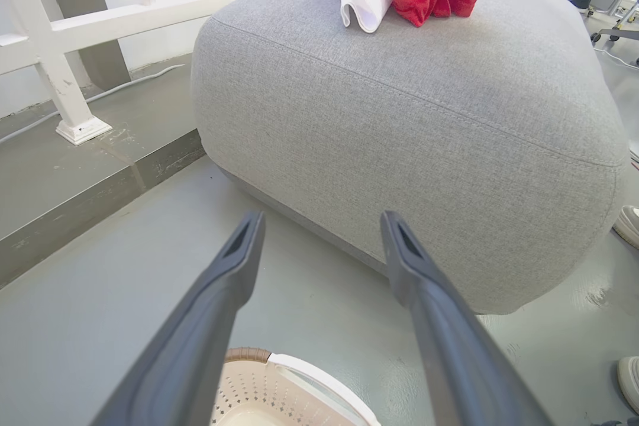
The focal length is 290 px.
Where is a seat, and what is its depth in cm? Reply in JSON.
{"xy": [408, 118], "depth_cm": 27.6}
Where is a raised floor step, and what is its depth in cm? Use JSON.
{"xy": [52, 231], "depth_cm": 43.1}
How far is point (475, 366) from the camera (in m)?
0.055
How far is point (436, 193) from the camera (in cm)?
28.8
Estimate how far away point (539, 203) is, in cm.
25.4
